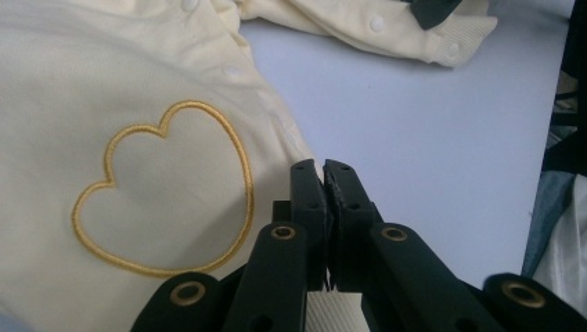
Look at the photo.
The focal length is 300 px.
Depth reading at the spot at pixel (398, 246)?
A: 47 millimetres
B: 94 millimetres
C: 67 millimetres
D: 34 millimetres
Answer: C
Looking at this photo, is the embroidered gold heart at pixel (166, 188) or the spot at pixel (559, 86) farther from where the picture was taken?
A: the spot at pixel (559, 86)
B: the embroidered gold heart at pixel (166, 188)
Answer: A
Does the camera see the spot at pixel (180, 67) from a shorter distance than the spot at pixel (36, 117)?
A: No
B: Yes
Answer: A
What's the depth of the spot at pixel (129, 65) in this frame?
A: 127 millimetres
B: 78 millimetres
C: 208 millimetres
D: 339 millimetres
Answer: A
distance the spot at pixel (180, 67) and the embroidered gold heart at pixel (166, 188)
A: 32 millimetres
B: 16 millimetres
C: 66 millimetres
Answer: C
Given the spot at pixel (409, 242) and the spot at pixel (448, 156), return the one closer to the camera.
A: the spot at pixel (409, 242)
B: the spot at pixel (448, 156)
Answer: A
